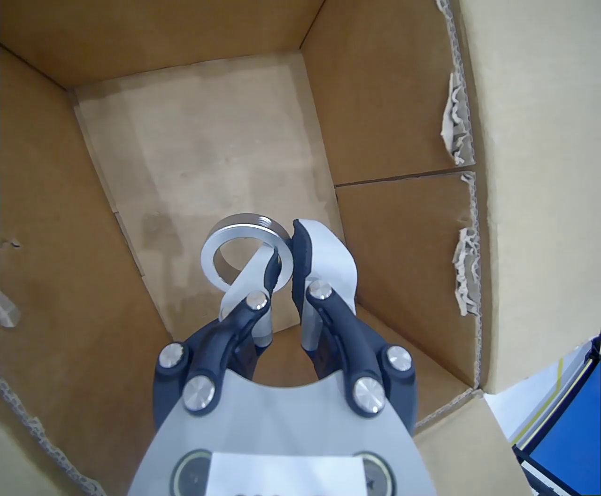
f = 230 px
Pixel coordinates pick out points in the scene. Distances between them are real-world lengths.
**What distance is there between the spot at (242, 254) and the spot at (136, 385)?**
13.5 cm

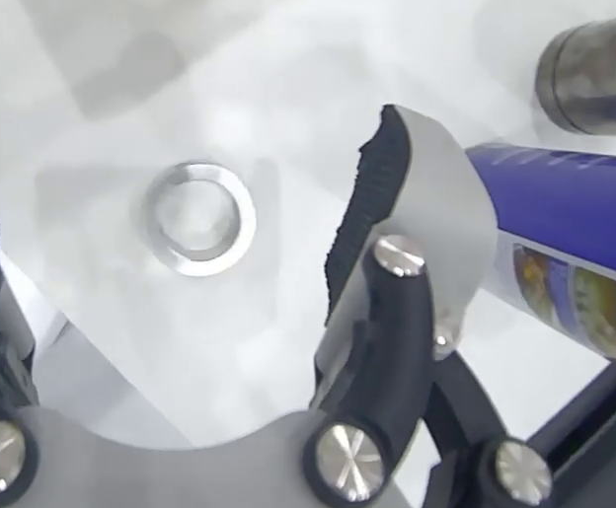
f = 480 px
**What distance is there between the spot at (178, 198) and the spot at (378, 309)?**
15.0 cm

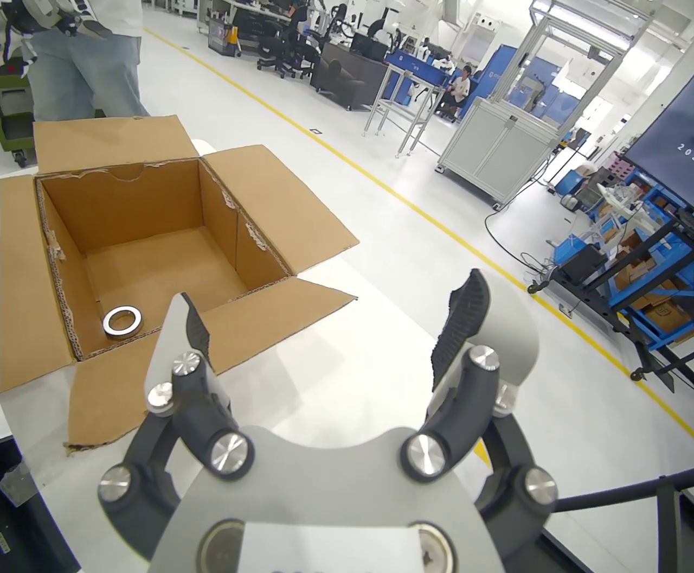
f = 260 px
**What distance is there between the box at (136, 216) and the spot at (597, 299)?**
295.0 cm

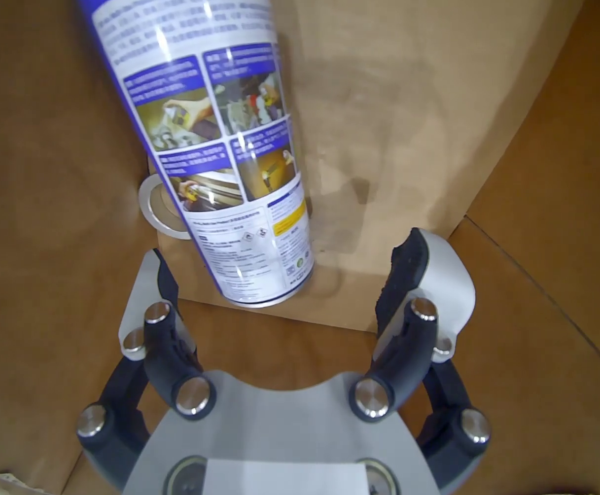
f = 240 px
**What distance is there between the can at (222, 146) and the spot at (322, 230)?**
10.7 cm

